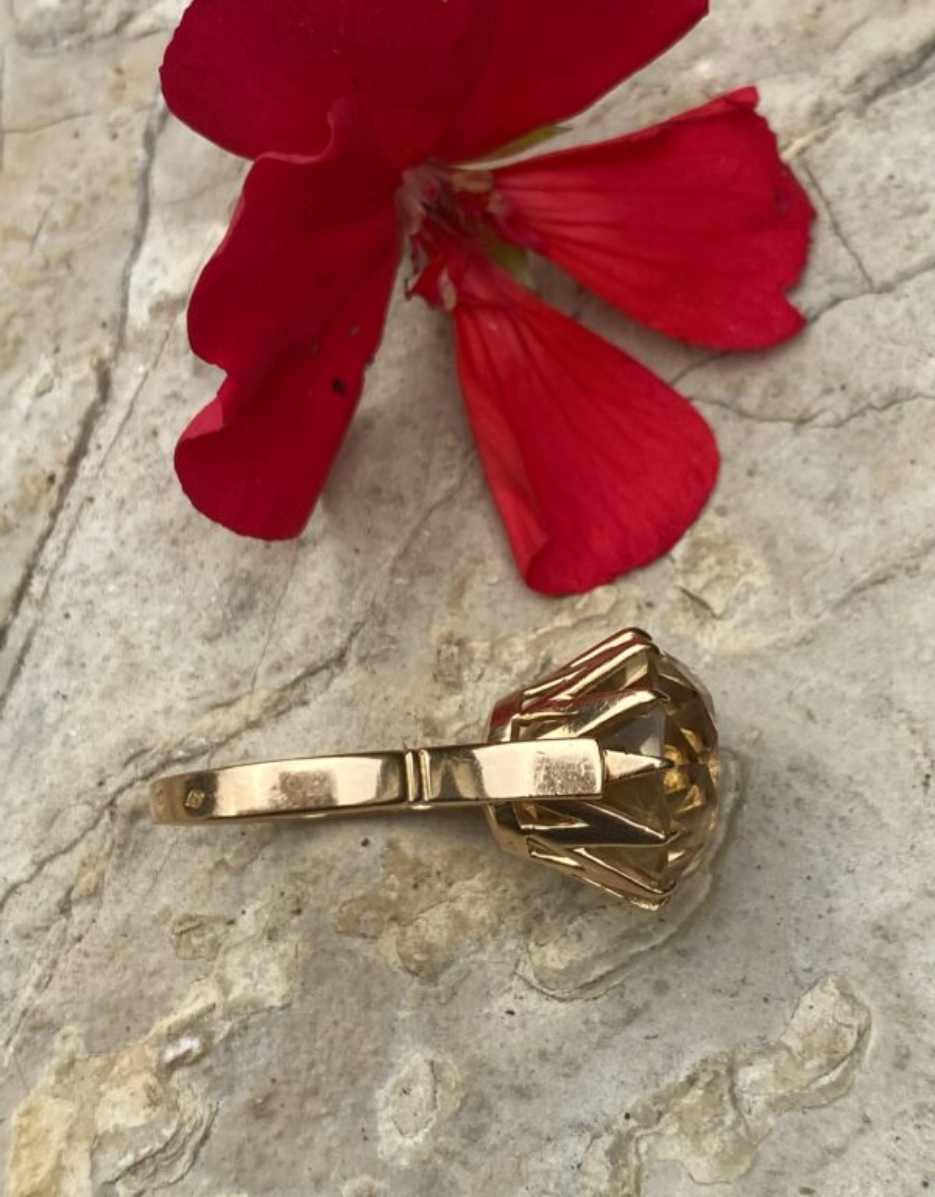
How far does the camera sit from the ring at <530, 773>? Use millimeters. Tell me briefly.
Relative to the camera, the ring at <530, 773> sits at a depth of 103 millimeters.
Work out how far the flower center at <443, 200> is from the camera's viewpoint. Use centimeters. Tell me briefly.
The z-distance from the camera to the flower center at <443, 200> is 11.3 centimeters.
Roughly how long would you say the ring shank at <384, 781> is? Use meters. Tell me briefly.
At full length, the ring shank at <384, 781> measures close to 0.024 meters.
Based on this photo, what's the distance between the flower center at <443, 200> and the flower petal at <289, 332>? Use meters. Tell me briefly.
Going straight from the flower center at <443, 200> to the flower petal at <289, 332> covers 0.013 meters.
